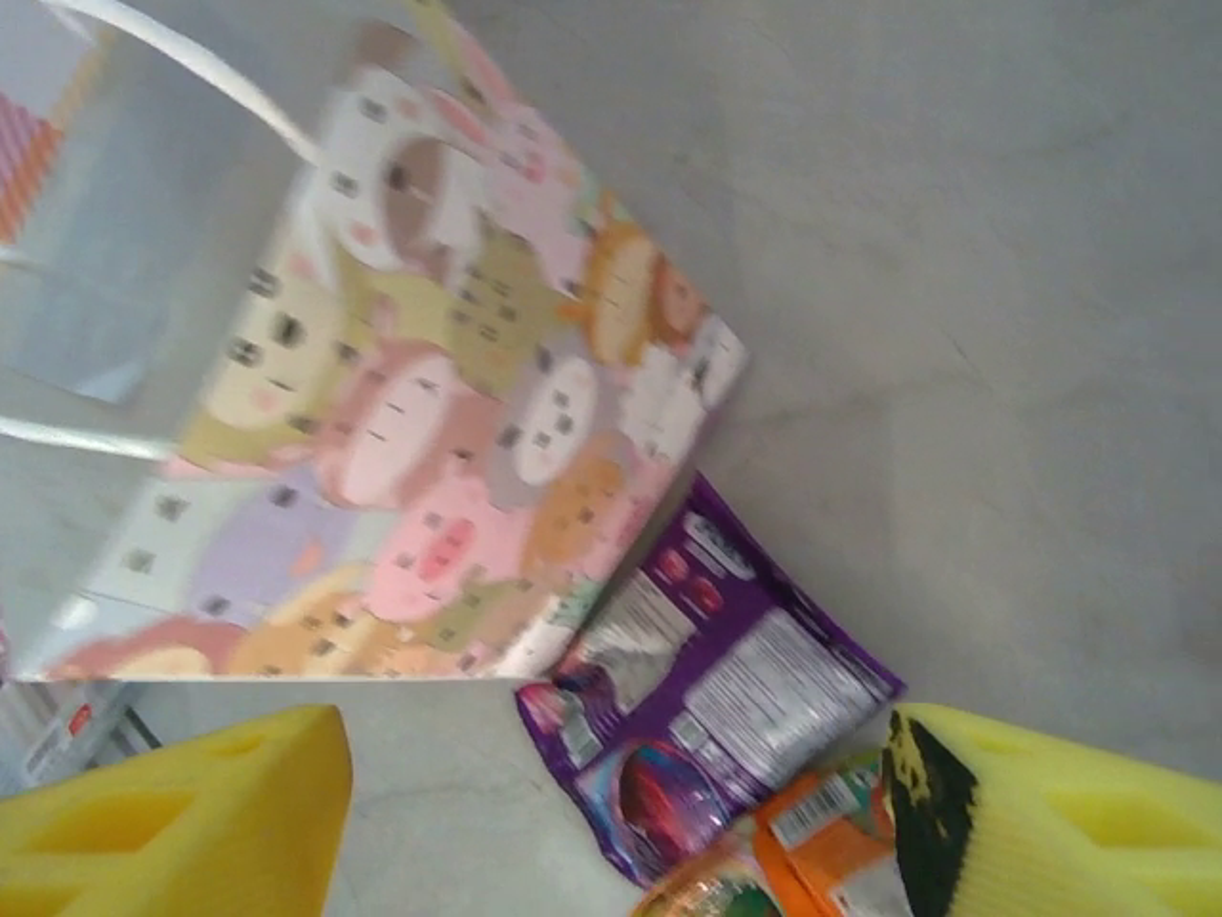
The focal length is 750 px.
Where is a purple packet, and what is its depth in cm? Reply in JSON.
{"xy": [711, 679], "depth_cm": 33.3}
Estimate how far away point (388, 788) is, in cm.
43.5
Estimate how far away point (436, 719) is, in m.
0.434
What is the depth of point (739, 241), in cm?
43.2
